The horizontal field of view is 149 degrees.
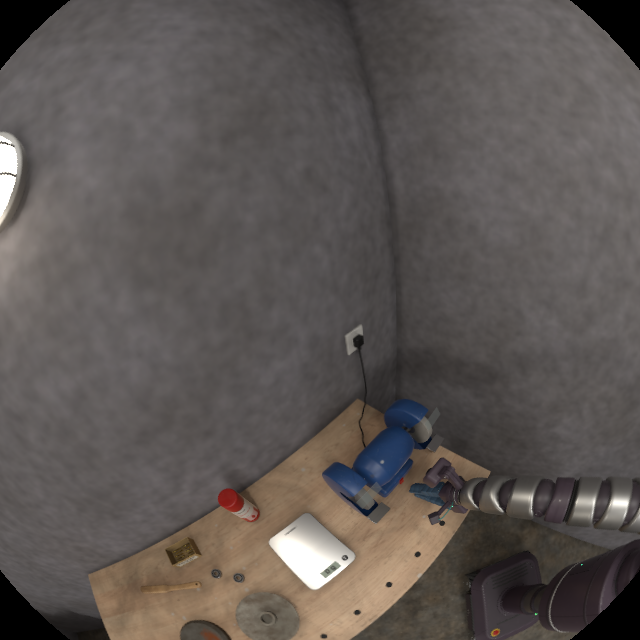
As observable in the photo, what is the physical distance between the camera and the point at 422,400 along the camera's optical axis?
1134 mm

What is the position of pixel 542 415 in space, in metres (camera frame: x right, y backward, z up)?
(0.861, -0.616, -0.370)

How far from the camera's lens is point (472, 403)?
887 millimetres

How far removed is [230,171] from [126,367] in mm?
454

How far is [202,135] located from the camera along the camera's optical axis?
348mm

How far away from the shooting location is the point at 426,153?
1.911ft

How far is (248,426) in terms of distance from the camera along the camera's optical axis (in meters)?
0.64

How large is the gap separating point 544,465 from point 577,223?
3.400 feet

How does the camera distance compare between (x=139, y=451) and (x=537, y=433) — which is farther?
(x=537, y=433)

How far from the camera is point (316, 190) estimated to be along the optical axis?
57.3 centimetres

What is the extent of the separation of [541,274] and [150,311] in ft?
3.20

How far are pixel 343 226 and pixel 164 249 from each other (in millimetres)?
482

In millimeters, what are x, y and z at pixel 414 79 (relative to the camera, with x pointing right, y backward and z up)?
(287, -445, 731)

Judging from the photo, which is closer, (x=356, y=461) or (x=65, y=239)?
(x=65, y=239)

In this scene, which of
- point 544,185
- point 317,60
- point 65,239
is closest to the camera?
point 65,239

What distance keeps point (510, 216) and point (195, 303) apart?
828 mm

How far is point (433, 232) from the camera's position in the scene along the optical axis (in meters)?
0.71

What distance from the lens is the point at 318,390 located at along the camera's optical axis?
31.71 inches

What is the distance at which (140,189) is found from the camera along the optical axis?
31.3 centimetres

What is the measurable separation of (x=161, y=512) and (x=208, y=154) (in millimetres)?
978

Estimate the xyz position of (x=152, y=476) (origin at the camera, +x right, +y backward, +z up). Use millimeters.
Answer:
(-450, -453, -421)

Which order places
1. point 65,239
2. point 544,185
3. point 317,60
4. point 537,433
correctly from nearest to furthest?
point 65,239 → point 544,185 → point 317,60 → point 537,433
